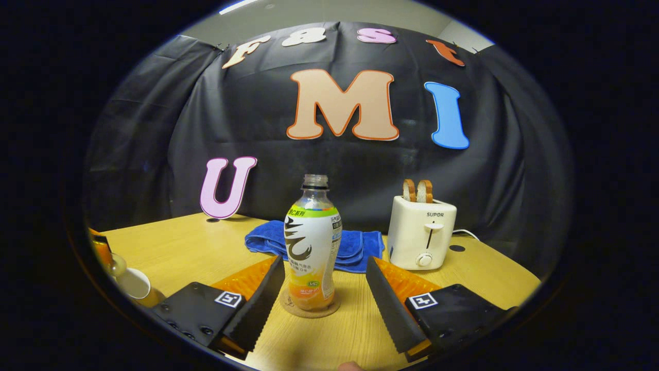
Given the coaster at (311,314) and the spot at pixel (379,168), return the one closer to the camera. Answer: coaster at (311,314)
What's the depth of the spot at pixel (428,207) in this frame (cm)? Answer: 25.2
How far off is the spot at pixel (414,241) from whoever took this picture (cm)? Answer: 26.1
